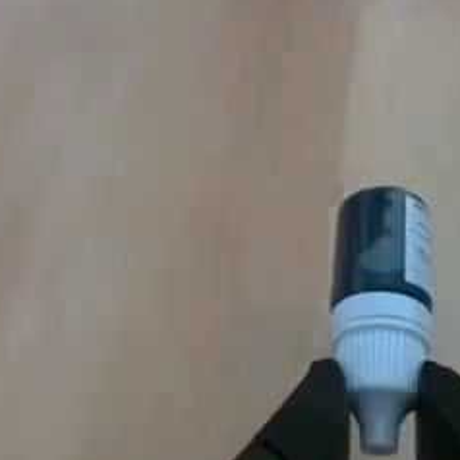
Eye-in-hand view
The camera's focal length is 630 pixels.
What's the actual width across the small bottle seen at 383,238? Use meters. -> 0.017 metres
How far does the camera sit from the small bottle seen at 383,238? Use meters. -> 0.112 metres
